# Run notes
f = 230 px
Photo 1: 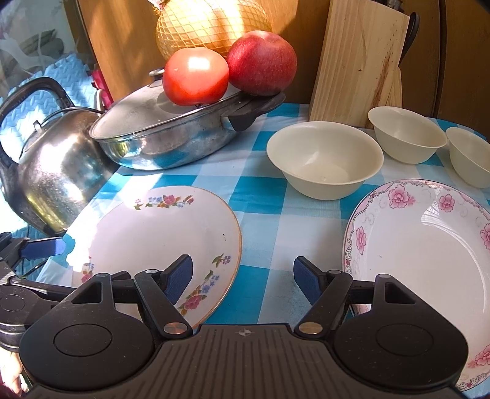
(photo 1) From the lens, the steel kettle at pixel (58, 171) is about 26 cm away.
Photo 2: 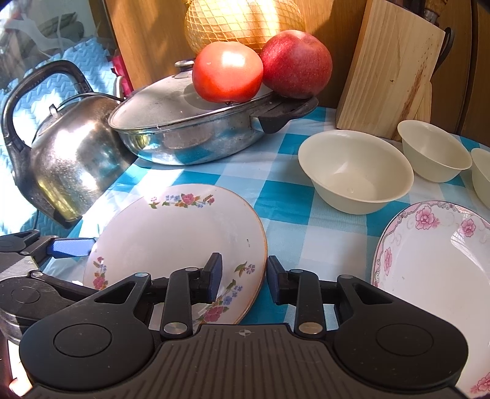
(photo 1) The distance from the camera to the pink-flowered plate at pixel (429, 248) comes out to 15 cm.
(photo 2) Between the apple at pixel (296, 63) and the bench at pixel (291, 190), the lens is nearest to the apple.
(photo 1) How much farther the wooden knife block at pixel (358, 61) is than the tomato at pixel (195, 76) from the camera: 5 cm.
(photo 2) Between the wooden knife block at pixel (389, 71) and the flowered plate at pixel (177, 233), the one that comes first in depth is the flowered plate.
